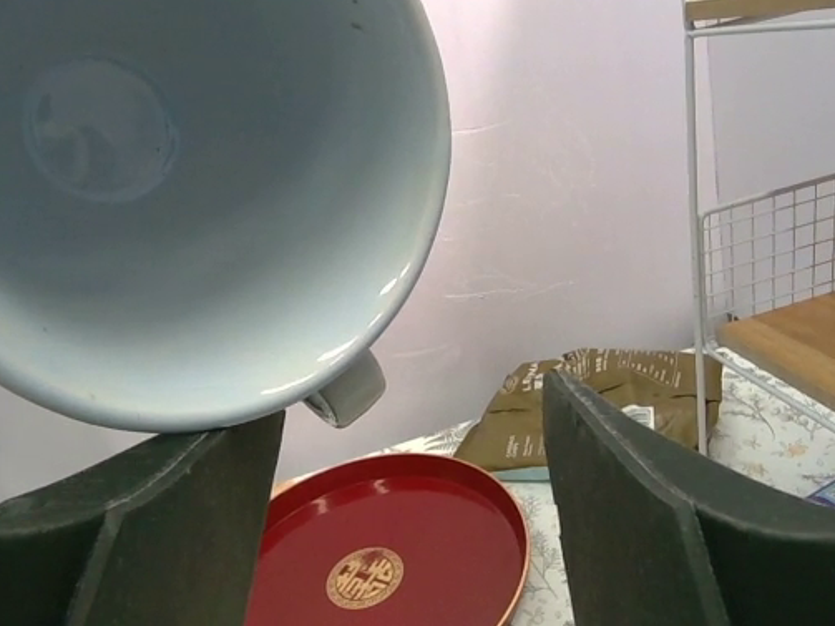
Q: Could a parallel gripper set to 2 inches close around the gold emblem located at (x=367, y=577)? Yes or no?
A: No.
